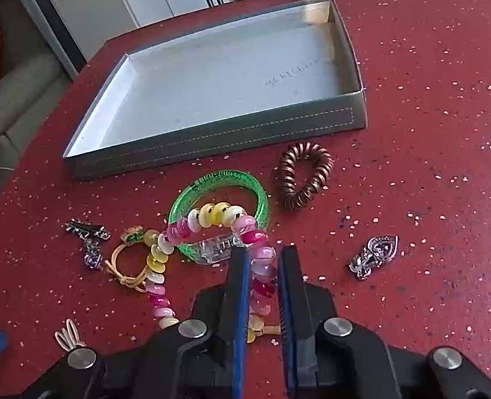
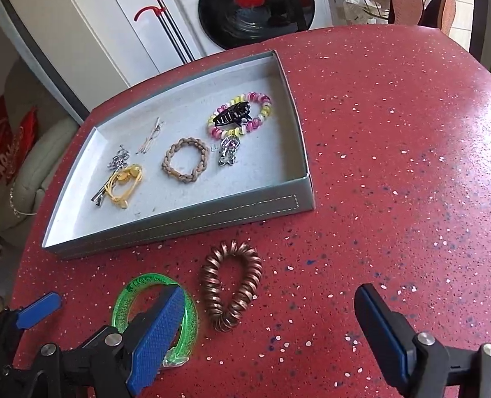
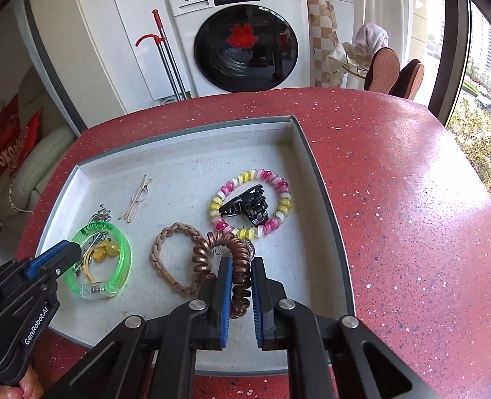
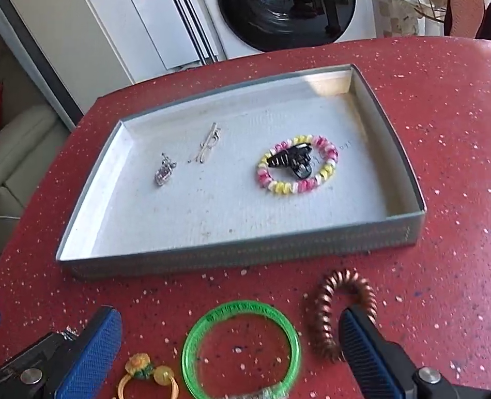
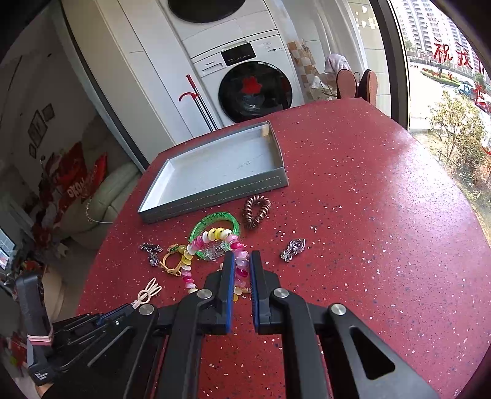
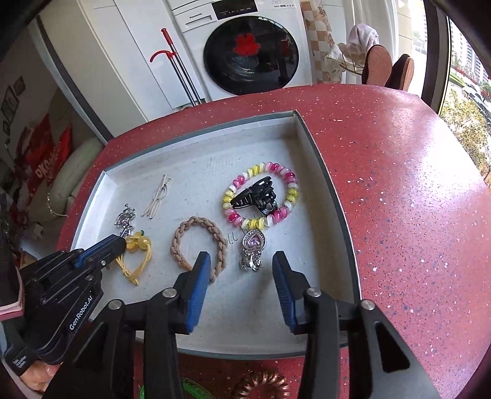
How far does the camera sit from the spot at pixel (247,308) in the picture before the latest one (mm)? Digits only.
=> 184
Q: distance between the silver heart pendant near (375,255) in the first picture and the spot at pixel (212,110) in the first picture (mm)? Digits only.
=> 221
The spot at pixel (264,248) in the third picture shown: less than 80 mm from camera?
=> No
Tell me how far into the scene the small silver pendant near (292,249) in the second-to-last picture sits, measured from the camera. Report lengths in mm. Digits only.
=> 206
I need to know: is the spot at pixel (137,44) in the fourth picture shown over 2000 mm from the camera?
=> No
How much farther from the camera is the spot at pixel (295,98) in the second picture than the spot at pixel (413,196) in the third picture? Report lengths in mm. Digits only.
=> 91
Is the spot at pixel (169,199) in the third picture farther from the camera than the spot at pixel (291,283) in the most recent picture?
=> Yes
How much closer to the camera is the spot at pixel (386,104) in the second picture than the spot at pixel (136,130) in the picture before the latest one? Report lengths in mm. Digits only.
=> 800
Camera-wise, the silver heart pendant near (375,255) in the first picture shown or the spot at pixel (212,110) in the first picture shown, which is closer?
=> silver heart pendant near (375,255) in the first picture shown
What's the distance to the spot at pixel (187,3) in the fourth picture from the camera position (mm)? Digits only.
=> 852
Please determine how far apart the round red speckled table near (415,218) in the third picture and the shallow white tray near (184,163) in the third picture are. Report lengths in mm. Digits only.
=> 249
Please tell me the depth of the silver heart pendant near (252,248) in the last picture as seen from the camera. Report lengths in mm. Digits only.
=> 140
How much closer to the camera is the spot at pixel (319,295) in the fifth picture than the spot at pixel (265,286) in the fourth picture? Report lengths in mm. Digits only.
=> 52
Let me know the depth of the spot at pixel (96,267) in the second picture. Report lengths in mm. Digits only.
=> 219
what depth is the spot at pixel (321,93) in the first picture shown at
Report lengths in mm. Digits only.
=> 312
